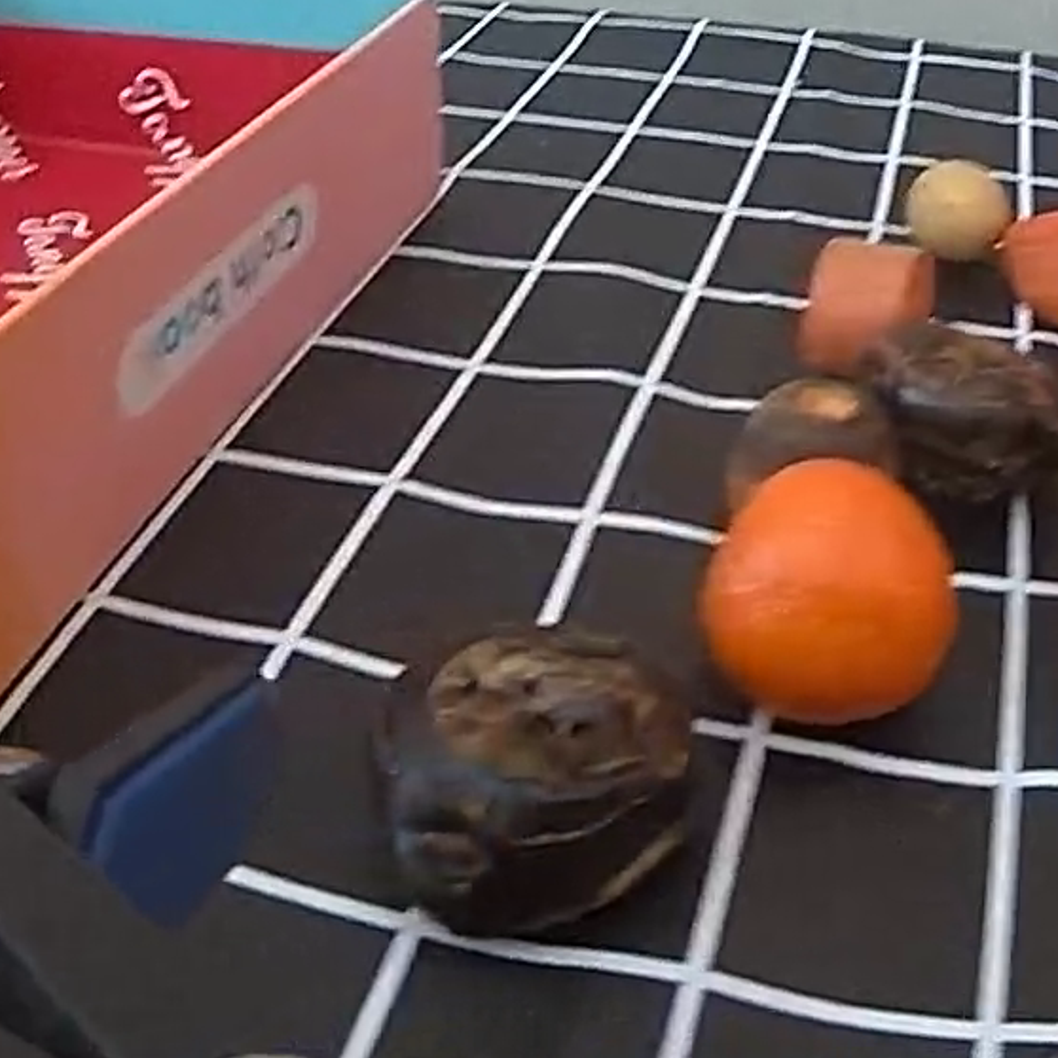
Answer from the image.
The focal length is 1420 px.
Would it be false to say the small pale round fruit at (958, 209) is to the left of the dark wrinkled nut at (537, 804) from the camera's view?

yes

Would pushing the dark wrinkled nut at (537, 804) to the right, as seen from the camera, move it toward the small pale round fruit at (958, 209)?

yes

